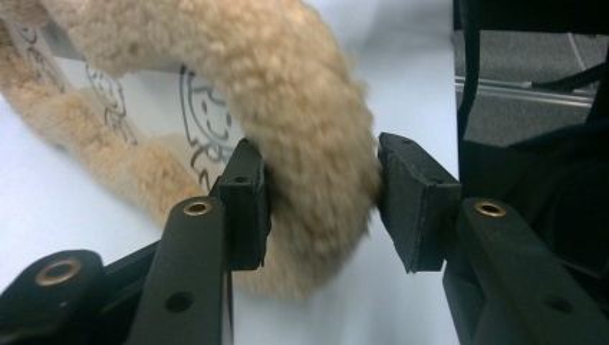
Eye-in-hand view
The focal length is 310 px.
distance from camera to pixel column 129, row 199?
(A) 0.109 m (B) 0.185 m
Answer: B
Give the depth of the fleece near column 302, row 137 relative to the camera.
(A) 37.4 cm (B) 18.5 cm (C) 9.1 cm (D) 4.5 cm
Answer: C
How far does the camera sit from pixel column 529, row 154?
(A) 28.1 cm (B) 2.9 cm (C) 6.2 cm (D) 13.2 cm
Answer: A
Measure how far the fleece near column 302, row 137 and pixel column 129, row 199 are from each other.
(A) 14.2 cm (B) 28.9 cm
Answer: A
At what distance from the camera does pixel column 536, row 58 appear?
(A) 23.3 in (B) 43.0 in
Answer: B
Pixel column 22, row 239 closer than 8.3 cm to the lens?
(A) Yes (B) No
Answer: B
